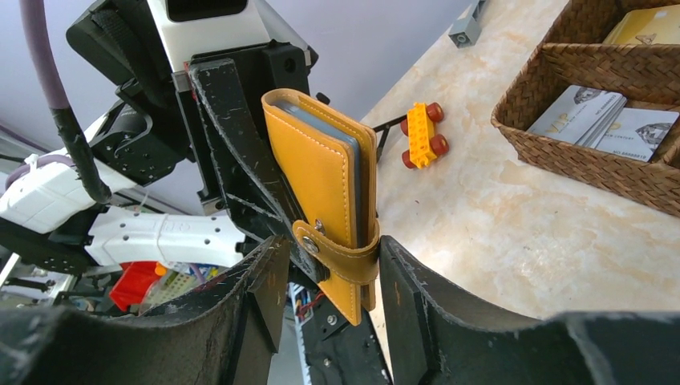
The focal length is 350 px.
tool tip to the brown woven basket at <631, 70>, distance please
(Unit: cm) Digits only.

32.3

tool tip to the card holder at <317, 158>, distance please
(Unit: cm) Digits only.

3.7

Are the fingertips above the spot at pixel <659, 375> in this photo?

yes

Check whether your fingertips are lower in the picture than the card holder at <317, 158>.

yes

